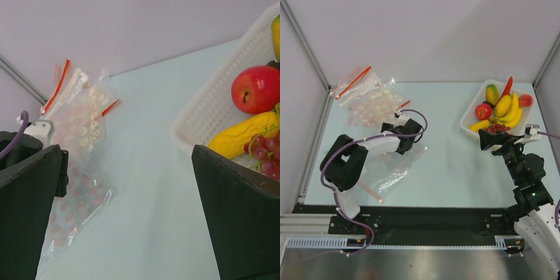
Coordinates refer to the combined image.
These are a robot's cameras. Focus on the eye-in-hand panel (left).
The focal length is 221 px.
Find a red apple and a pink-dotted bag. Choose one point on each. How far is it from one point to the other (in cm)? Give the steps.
Red apple: at (258, 89), depth ≈ 32.9 cm
Pink-dotted bag: at (73, 204), depth ≈ 53.0 cm
Difference in the image plane ≈ 41.0 cm
Depth difference = 53.0 − 32.9 = 20.1 cm
Distance = √(difference in the image plane² + depth difference²) = √(41.0² + 20.1²) = 45.7 cm
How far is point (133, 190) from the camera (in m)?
0.468
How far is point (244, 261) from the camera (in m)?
0.084
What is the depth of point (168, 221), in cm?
38.2
